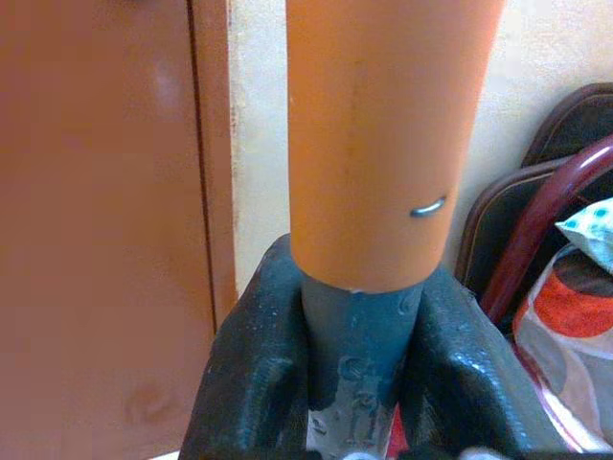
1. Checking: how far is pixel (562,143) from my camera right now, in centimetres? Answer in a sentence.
The distance from the camera to pixel (562,143) is 69.6 cm.
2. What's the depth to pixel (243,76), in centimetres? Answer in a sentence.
From the lens, pixel (243,76) is about 48.0 cm away.
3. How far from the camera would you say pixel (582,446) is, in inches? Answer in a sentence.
Pixel (582,446) is at a depth of 23.8 in.
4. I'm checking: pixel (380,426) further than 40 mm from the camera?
yep
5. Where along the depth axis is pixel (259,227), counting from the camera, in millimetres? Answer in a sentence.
The estimated depth of pixel (259,227) from the camera is 605 mm.
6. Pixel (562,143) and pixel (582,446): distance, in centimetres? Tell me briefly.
Straight-line distance, pixel (562,143) to pixel (582,446): 49.7 cm.
